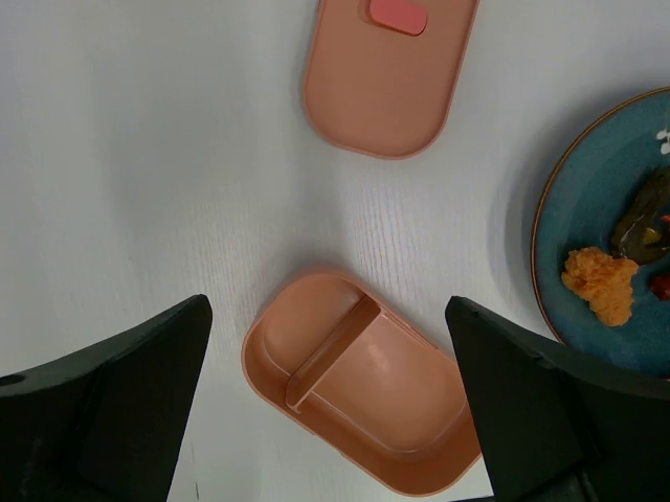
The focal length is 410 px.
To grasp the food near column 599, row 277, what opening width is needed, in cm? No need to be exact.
5 centimeters

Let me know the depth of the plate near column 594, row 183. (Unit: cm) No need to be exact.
29 centimeters

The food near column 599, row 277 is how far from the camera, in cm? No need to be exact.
28 centimeters

